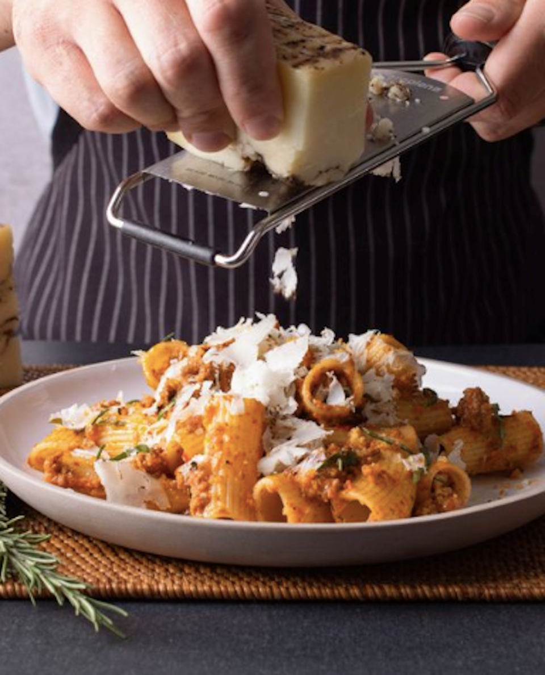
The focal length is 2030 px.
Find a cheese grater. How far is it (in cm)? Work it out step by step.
Location: (301, 197)
Edge pixels: (133, 237), (487, 78)
Size in pixels = sqrt((487 - 133)^2 + (237 - 78)^2) = 388 px
True size: about 15.2 cm
Depth = focal length * true size / size in pixels = 2030 * 15.2 / 388 = 79.5 cm
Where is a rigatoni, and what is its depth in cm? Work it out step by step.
Location: (227, 460)
Edge pixels: (216, 517), (239, 399)
Size in pixels = sqrt((239 - 216)^2 + (517 - 399)^2) = 120 px
True size: about 4.5 cm
Depth = focal length * true size / size in pixels = 2030 * 4.5 / 120 = 76.1 cm
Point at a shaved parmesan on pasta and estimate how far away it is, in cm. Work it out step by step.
Location: (130, 484)
Edge pixels: (94, 467), (168, 503)
Size in pixels = sqrt((168 - 94)^2 + (503 - 467)^2) = 82 px
True size: about 3.1 cm
Depth = focal length * true size / size in pixels = 2030 * 3.1 / 82 = 76.7 cm
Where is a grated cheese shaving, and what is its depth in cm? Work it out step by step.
Location: (284, 273)
Edge pixels: (283, 248), (286, 299)
Size in pixels = sqrt((286 - 283)^2 + (299 - 248)^2) = 51 px
True size: about 2.1 cm
Depth = focal length * true size / size in pixels = 2030 * 2.1 / 51 = 83.6 cm
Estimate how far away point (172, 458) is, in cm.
78.3
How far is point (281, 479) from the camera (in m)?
0.746
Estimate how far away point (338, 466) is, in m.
0.755
